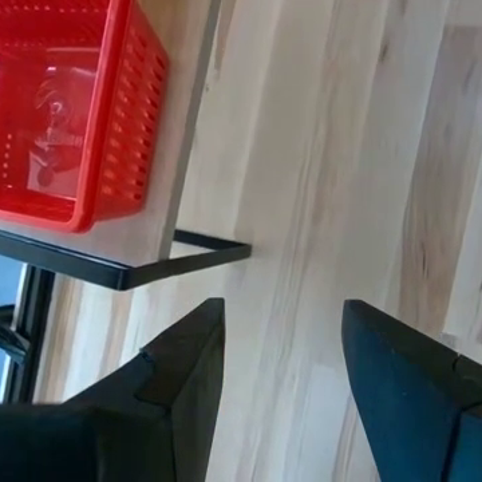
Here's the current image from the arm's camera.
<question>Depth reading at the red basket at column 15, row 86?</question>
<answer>0.267 metres.</answer>
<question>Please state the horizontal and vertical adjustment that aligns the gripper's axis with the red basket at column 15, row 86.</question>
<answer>Left 0.158 metres, up 0.057 metres.</answer>
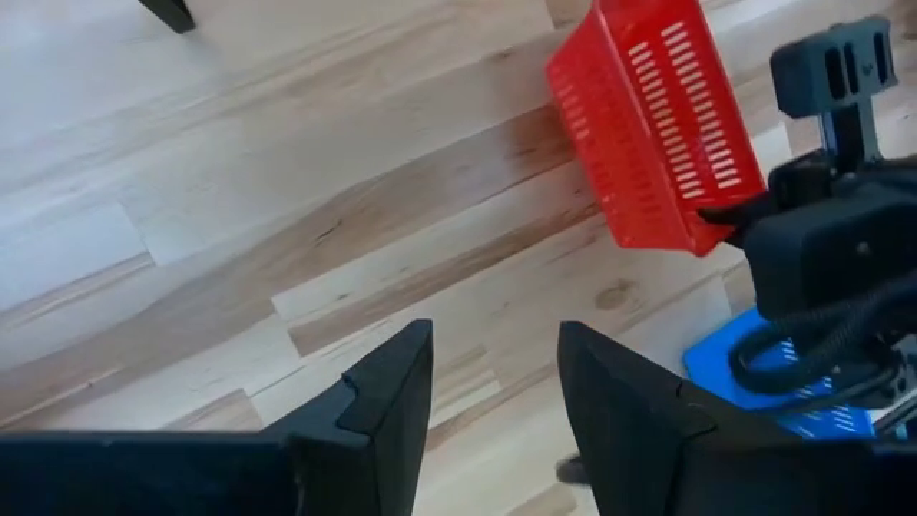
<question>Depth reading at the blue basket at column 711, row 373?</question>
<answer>0.357 metres.</answer>
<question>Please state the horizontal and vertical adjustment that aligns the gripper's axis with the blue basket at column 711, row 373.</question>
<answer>Right 0.182 metres, down 0.147 metres.</answer>
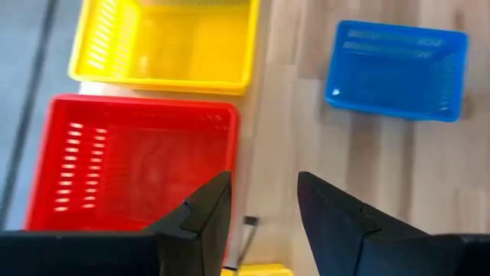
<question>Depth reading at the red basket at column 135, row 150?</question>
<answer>0.249 metres.</answer>
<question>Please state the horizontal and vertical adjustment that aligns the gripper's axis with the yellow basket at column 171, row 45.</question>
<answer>Left 0.135 metres, up 0.063 metres.</answer>
